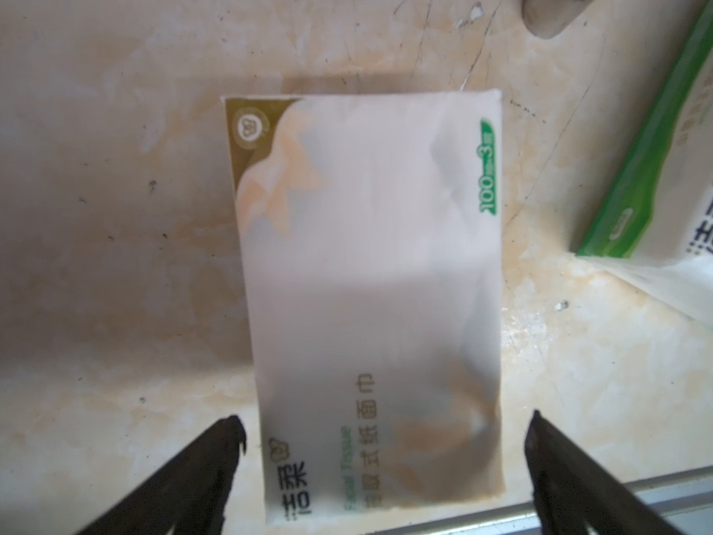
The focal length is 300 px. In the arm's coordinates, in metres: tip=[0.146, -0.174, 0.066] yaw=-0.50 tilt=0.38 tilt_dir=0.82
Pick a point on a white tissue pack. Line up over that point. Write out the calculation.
White tissue pack: pixel (372, 286)
Where the gripper would land: (379, 431)
Error right in the image ≈ -0.002 m
Error up in the image ≈ 0.043 m
Image right, in the arm's axes = (cos(yaw), sin(yaw)) = (cos(-0.50), sin(-0.50)) = (0.878, -0.479)
Image up, in the arm's axes = (-sin(yaw), cos(yaw)) = (0.479, 0.878)
Move = error right × image right + error up × image up = -0.002 × (0.878, -0.479) + 0.043 × (0.479, 0.878) = (0.019, 0.039) m
New position = tip + move = (0.146, -0.174) + (0.019, 0.039) = (0.165, -0.135) m
Distance to move = √(0.019² + 0.039²) = 0.043 m
Lined up to begin with (within 0.02 m)? 0.043 ≥ 0.02, so no
